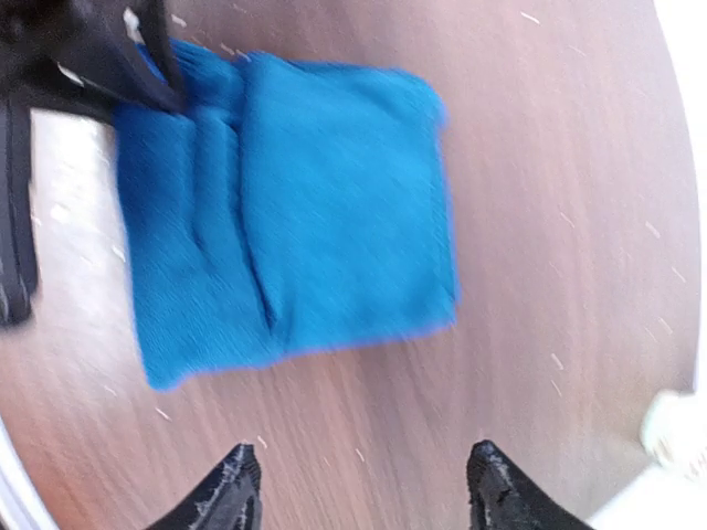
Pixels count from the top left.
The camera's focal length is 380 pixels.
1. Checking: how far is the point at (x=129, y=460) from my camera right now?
0.168 m
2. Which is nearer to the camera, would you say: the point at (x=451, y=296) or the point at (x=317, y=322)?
The point at (x=317, y=322)
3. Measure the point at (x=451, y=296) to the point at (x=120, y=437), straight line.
0.209 m
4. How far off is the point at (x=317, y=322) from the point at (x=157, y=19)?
0.156 m
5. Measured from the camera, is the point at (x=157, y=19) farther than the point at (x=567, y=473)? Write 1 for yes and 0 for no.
0
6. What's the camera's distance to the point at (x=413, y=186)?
0.197 m
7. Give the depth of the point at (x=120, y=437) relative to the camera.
0.166 m
